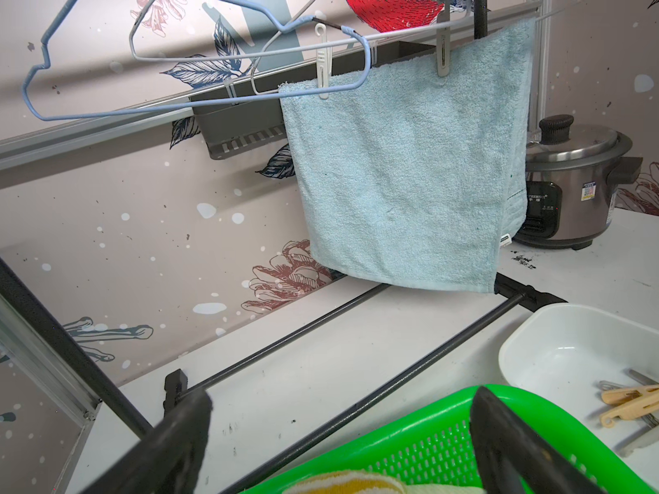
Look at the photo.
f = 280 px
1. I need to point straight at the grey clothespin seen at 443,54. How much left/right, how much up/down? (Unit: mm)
Right 119mm, then up 123mm
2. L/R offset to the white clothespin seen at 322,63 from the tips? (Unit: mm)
Left 19mm
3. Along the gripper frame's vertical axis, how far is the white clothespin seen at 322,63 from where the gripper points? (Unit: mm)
Up 117mm
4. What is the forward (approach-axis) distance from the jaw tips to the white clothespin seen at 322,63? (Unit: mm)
~333mm
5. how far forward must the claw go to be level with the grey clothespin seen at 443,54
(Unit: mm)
~308mm
